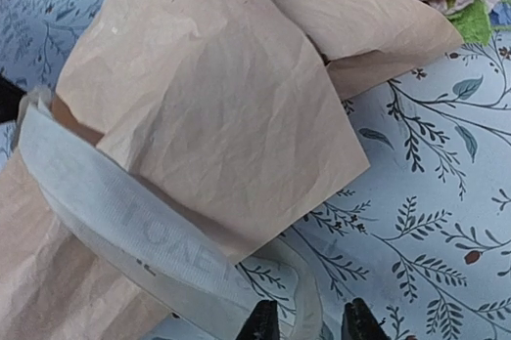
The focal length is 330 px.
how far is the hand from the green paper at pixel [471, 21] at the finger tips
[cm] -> 19.1
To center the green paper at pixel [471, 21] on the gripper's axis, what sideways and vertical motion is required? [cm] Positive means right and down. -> [10.6, -7.8]
